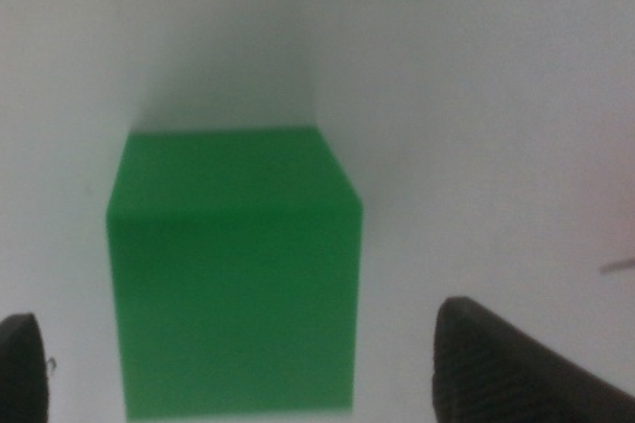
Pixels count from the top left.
**Question:** What's the grasp width for the green cube at (x=236, y=275)?
1. 2 inches 2. 4 inches 3. 3 inches 4. 7 inches
**Answer:** 1. 2 inches

